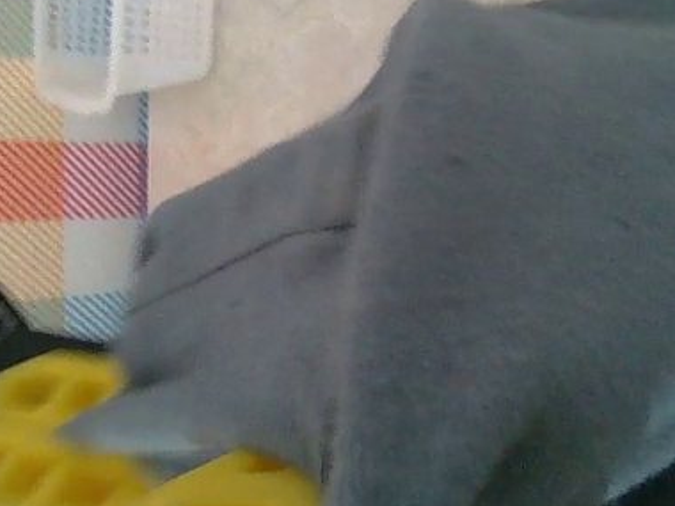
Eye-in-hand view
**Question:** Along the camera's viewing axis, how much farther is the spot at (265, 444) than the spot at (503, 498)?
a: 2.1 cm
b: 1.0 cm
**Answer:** a

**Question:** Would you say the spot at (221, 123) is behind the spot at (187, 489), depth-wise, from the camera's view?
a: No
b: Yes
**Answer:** b

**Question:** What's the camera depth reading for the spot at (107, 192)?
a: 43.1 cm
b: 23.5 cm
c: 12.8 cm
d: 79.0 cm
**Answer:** d

